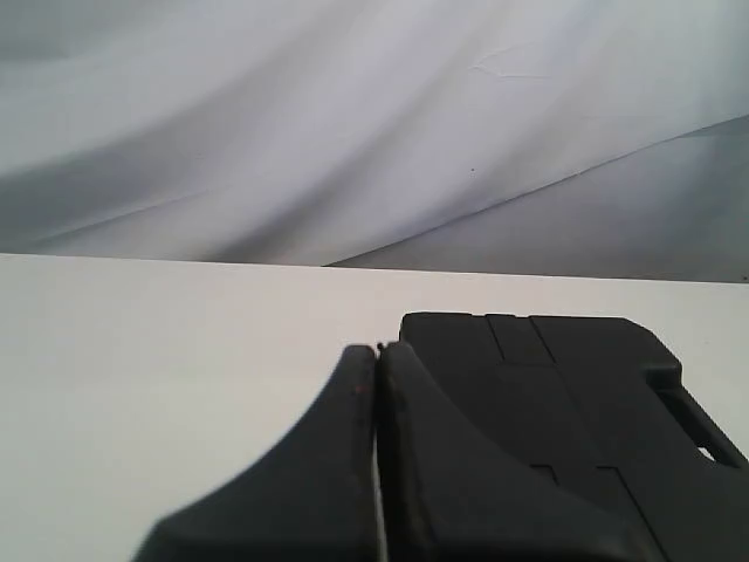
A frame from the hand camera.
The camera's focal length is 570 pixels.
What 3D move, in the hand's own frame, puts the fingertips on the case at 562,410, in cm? 12 cm to the right, then 15 cm down, then 21 cm forward
